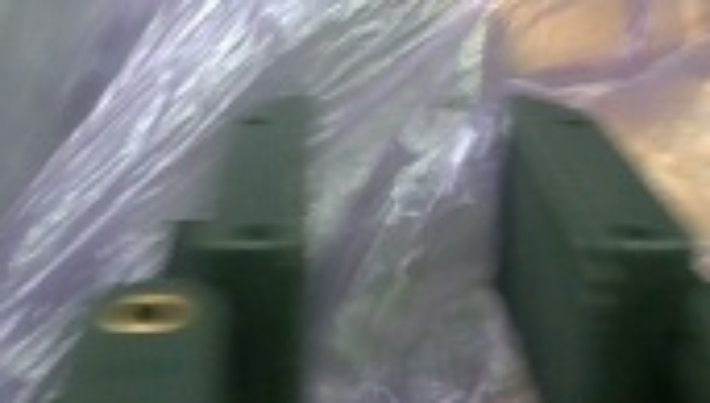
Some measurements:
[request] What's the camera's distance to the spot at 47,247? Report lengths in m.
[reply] 0.115 m from the camera.
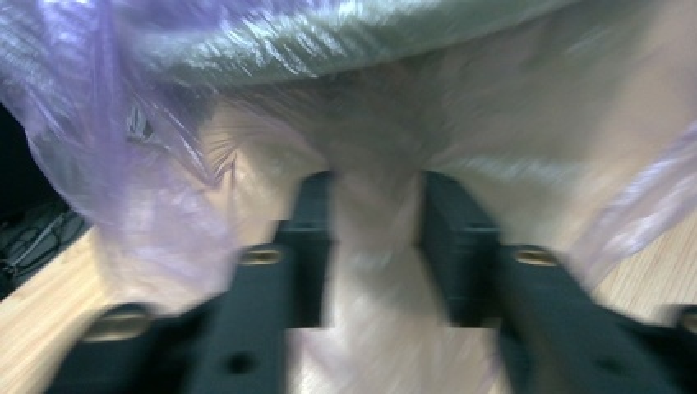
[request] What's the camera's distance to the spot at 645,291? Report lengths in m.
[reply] 0.198 m from the camera.
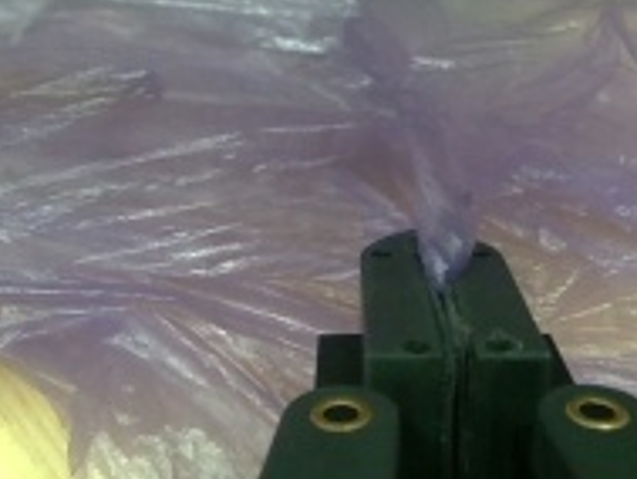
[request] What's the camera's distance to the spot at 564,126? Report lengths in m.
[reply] 0.138 m from the camera.
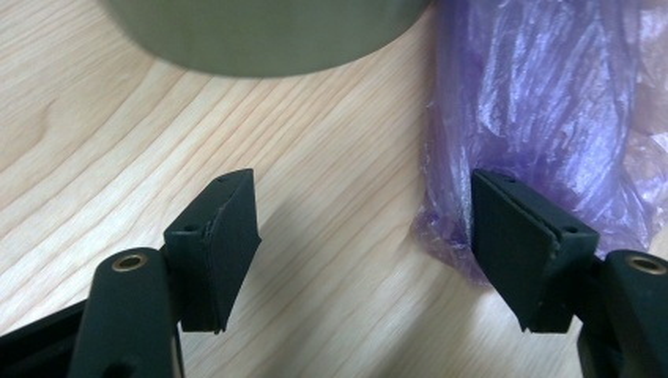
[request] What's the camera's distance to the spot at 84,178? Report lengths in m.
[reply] 0.116 m from the camera.
